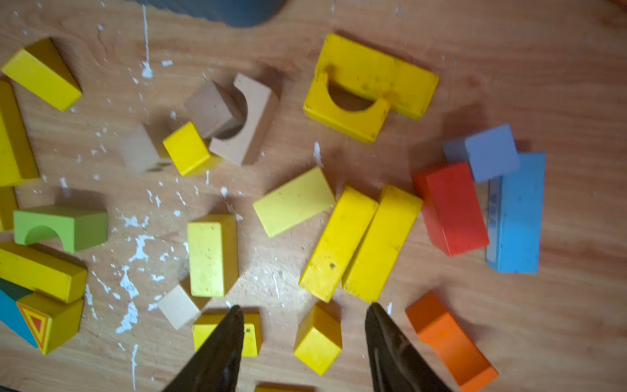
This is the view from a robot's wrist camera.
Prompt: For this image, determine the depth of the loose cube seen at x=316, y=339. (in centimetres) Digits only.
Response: 17.8

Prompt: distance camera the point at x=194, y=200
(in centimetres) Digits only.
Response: 20.8

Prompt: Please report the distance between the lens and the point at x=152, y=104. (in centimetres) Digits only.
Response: 20.5

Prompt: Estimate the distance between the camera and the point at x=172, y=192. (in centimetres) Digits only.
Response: 21.0

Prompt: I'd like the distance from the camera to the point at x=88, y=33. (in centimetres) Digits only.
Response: 20.6

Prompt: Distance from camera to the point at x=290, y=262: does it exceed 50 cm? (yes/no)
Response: No.

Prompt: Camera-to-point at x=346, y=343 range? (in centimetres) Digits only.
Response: 20.7

